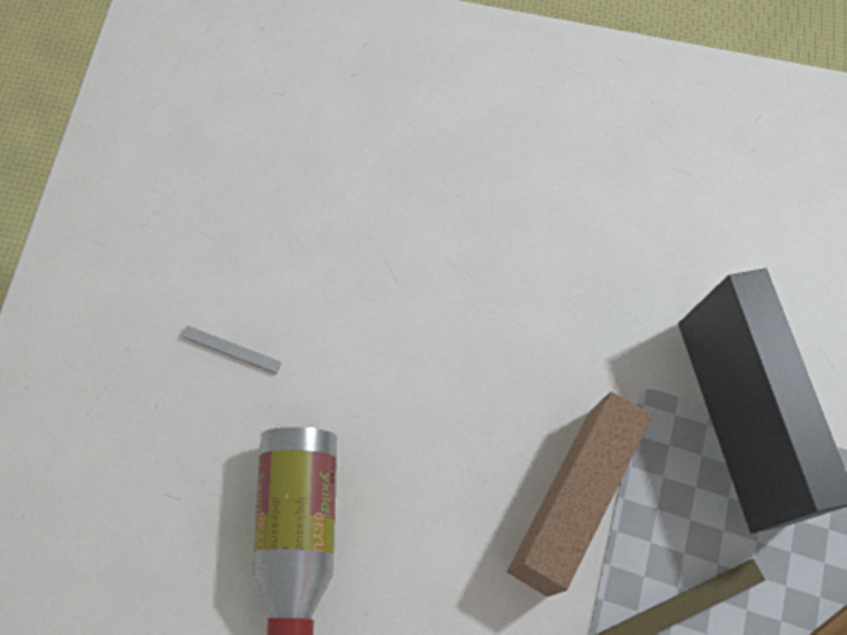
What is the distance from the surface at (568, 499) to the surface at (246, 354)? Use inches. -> 9.7 in
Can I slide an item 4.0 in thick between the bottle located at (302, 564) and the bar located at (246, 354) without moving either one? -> no
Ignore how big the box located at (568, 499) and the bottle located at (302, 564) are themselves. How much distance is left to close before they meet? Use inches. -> 4.6 in
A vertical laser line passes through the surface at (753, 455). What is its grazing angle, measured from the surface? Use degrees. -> 0 deg
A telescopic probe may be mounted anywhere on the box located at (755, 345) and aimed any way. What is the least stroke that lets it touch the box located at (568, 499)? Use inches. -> 2.4 in
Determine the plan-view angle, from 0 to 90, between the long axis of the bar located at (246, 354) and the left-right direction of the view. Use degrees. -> 20 deg
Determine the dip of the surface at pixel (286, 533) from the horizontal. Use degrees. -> 10 deg
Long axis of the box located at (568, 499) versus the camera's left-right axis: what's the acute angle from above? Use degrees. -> 61 deg
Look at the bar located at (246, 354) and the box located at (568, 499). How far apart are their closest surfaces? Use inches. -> 8.2 in
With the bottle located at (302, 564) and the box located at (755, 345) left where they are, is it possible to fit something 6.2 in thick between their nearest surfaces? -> yes
